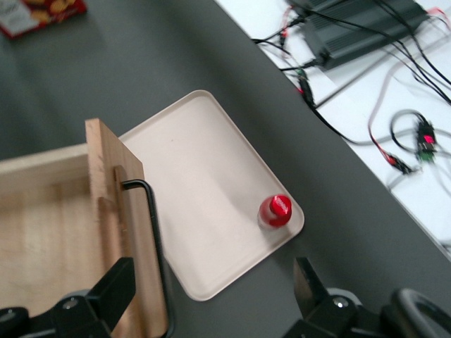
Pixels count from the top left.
**How far forward must the end effector still travel before its fingertips draw even with the red-capped bottle near column 275, row 213? Round it.**
I'd say 21 cm.

**How far should the end effector advance along its axis to be level with the handle near column 134, row 183? Round it.**
14 cm or so.

**to point at the handle near column 134, row 183 how must the gripper move in left right and up down
Round it.**
9 cm to the left and 2 cm up, then it's aligned.

**For this frame, decide whether the end effector is aligned with the red-capped bottle near column 275, row 213 to within 3 cm. True or false?**
False.

